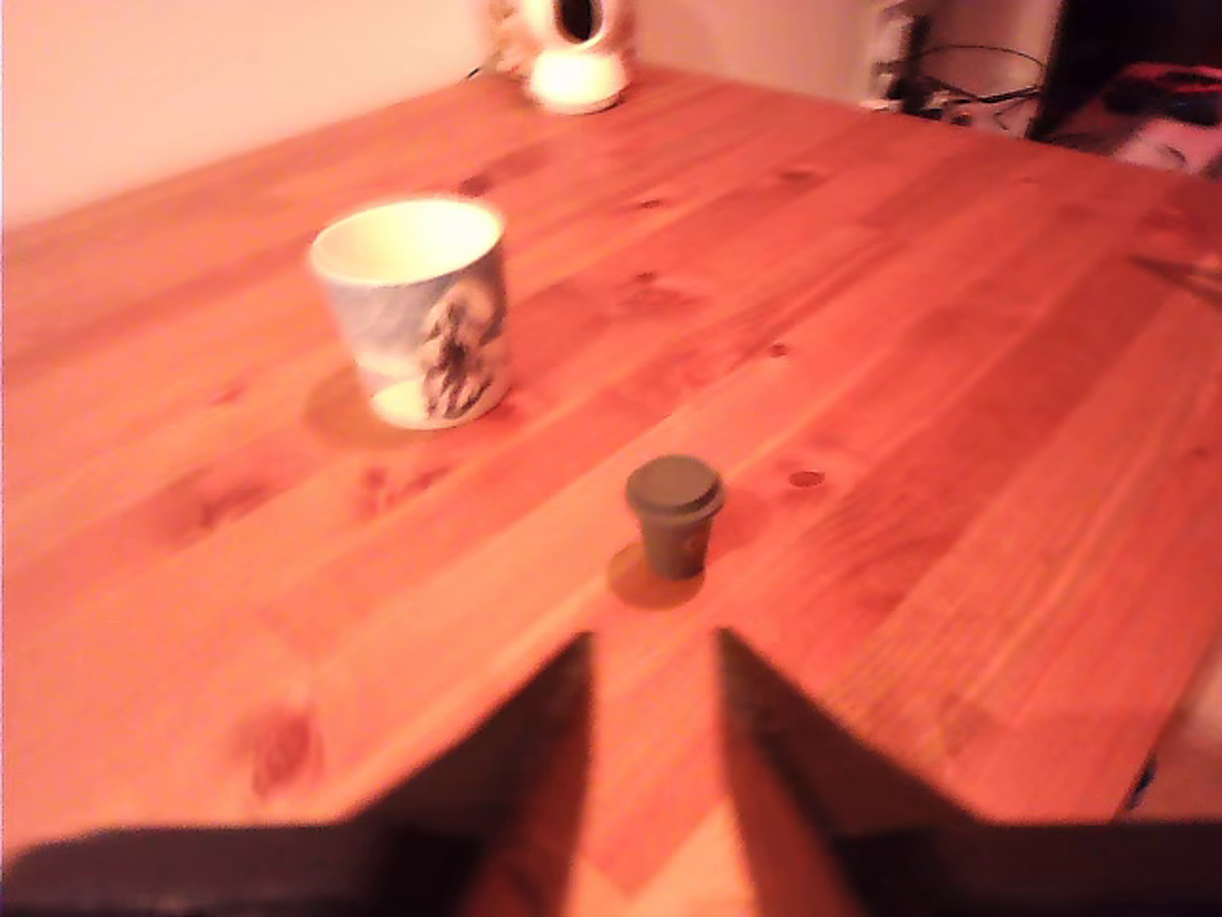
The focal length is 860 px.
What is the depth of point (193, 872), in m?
0.056
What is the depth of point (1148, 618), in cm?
30.4
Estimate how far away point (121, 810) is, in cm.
26.5
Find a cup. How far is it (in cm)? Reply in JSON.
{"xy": [434, 344], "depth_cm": 37.8}
